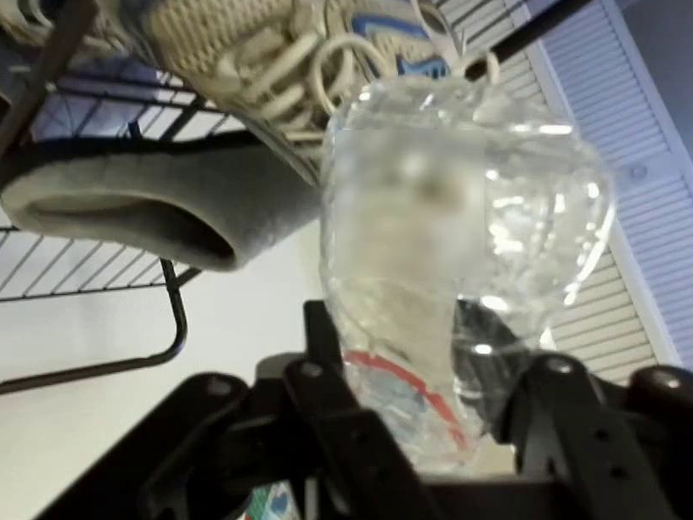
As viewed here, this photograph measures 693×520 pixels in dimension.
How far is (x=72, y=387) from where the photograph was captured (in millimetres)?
959

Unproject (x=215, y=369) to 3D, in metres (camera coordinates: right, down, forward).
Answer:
(-0.251, 0.209, 1.169)

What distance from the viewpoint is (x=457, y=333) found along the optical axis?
0.146 meters

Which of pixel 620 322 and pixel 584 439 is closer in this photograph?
pixel 584 439

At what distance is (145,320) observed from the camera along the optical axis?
108.3 centimetres

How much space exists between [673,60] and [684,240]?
854 mm

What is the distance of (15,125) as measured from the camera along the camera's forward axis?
13.62 inches

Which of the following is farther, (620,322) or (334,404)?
(620,322)

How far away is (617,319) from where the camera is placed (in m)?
1.663

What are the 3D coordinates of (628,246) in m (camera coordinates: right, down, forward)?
(0.719, -0.034, 1.678)

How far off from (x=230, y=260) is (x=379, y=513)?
0.364 m

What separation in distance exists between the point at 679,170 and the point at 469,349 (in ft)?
8.866

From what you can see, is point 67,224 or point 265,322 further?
point 265,322

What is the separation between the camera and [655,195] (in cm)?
253.0

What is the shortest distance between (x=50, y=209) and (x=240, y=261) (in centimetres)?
12.9

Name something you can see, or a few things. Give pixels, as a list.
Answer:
- bottle (461, 206)

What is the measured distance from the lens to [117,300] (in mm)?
1058

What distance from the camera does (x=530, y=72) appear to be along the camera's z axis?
5.982ft
